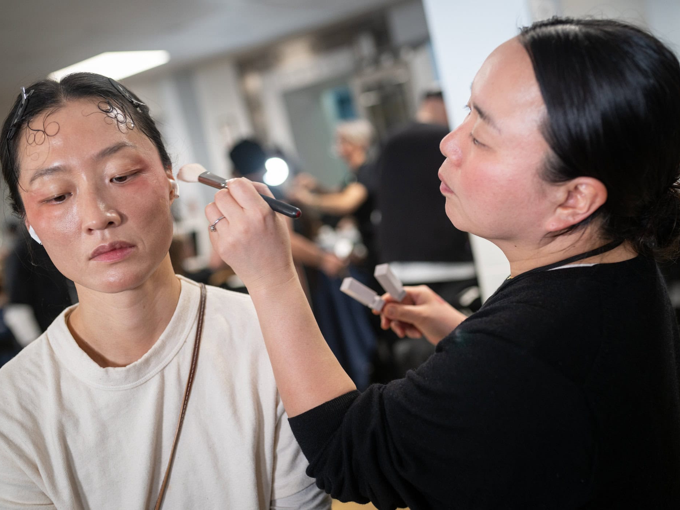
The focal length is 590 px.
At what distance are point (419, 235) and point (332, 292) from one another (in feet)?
3.16

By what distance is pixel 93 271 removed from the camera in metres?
0.84

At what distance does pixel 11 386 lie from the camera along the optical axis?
0.84 metres

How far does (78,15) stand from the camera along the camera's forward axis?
4.17 m

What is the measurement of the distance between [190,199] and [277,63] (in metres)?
2.03

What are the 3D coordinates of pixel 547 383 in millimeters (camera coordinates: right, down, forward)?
(249, 154, 703)

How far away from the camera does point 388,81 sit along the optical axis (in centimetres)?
676

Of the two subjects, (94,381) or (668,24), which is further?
(668,24)

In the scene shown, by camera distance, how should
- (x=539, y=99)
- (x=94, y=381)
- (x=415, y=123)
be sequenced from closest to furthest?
1. (x=539, y=99)
2. (x=94, y=381)
3. (x=415, y=123)

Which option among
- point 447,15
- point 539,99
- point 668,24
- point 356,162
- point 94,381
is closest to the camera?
point 539,99

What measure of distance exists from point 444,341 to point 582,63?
39 centimetres

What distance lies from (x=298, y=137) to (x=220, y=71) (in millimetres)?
1280

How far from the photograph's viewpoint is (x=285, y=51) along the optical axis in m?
7.31

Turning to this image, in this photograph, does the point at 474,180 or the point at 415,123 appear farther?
the point at 415,123

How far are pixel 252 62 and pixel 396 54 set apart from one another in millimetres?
1945

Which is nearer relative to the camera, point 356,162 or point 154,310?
point 154,310

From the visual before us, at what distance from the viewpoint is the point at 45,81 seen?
86 cm

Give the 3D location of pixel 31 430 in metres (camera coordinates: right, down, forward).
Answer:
(-0.43, 0.24, 0.82)

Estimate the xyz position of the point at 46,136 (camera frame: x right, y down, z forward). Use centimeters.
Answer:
(-41, -16, 81)

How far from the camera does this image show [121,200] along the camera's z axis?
0.84 metres

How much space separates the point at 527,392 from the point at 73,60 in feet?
18.1

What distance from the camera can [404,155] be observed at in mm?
2423

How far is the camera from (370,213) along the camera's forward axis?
364cm
